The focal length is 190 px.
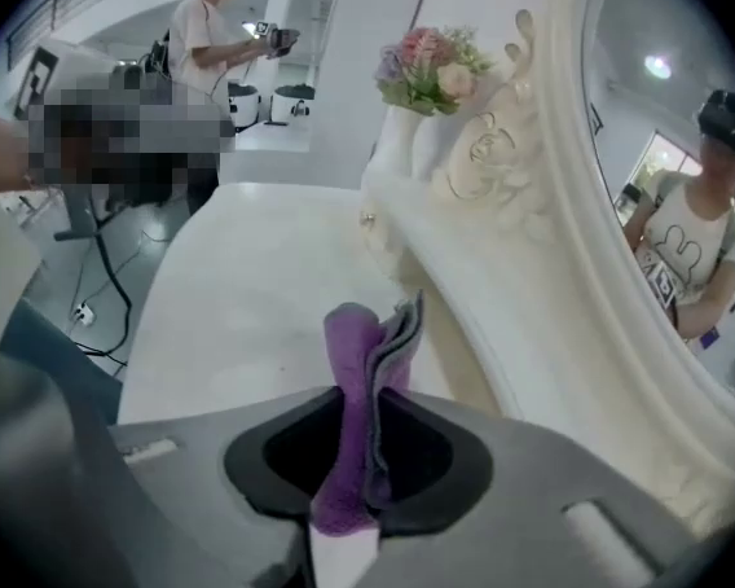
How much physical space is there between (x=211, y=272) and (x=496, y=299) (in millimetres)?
314

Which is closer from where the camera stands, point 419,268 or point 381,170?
point 419,268

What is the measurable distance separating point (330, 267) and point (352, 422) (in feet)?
0.65

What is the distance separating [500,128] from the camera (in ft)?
0.59

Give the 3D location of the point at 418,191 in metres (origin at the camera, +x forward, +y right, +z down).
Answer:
(0.301, 0.087, -0.173)

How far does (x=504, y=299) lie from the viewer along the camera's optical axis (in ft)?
0.55

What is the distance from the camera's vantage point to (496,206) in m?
0.21

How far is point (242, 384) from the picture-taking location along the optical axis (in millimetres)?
142

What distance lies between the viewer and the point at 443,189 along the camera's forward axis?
0.30 m

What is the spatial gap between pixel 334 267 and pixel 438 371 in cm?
18.1

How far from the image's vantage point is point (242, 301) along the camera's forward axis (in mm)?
191

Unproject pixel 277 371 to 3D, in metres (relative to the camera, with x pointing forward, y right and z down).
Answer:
(0.159, -0.080, 0.069)

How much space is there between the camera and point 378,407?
0.10m

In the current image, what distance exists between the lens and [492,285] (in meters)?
0.17

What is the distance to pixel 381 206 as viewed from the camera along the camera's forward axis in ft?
0.82

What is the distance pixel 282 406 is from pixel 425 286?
0.24m

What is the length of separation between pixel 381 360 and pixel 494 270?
181mm

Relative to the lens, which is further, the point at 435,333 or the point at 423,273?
the point at 423,273

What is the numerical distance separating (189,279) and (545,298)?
40.2 centimetres

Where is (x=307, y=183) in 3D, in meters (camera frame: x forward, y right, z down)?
(0.713, -0.245, -0.453)

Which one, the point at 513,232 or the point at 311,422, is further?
the point at 513,232

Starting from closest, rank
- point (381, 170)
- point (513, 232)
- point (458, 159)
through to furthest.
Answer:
point (513, 232) → point (458, 159) → point (381, 170)

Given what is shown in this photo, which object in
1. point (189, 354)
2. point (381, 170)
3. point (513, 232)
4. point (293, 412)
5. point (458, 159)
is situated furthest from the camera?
point (381, 170)
